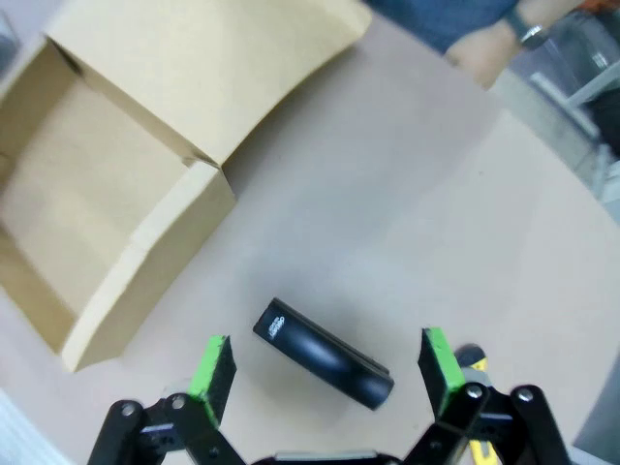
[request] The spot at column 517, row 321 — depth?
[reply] 11.8 inches
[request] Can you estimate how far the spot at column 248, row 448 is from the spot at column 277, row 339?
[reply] 4.7 inches
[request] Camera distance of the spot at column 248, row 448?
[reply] 10.7 inches
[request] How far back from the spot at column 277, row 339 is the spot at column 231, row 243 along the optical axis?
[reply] 1.8 inches
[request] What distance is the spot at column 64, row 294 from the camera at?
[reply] 11.0 inches
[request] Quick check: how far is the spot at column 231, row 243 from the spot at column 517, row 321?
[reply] 11.2 inches
